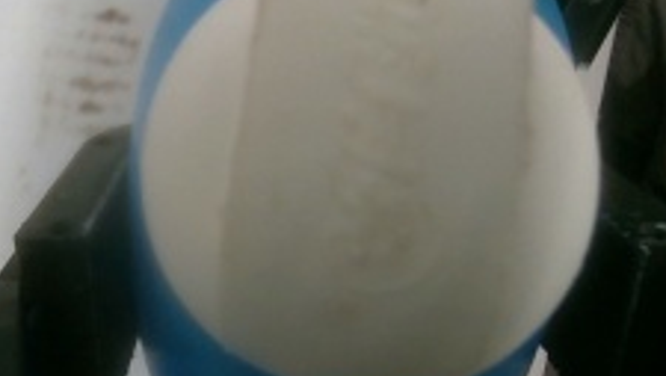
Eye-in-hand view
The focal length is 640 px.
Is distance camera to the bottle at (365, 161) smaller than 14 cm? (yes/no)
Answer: yes
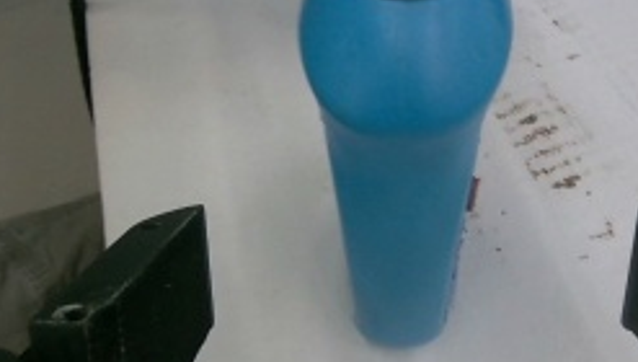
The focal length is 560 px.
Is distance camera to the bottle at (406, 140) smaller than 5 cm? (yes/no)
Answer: no
